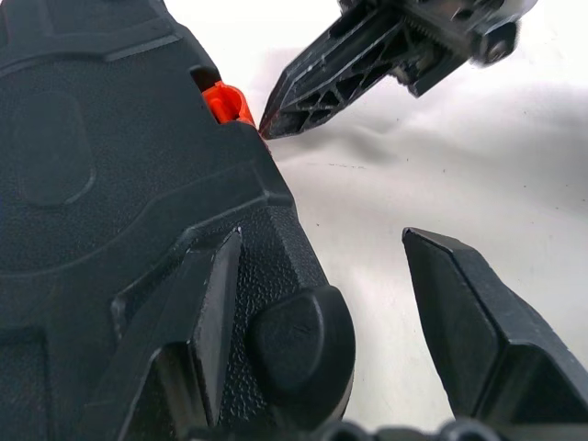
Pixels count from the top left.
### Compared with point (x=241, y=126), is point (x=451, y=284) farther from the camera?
no

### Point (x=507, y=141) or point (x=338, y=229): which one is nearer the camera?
point (x=338, y=229)

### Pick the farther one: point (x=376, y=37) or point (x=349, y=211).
point (x=349, y=211)

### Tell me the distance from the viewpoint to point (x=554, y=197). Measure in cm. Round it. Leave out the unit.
18

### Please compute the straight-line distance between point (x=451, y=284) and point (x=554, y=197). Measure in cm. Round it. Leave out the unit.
14

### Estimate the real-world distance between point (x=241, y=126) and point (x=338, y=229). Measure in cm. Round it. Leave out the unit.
7

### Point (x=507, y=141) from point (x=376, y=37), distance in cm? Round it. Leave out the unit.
11

